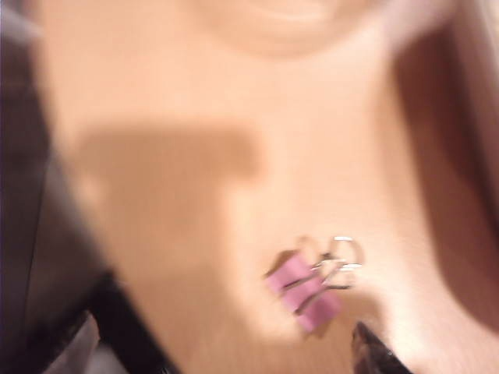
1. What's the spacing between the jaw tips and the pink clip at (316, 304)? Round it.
approximately 6 cm
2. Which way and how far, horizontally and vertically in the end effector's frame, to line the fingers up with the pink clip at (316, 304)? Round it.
right by 3 cm, down by 3 cm
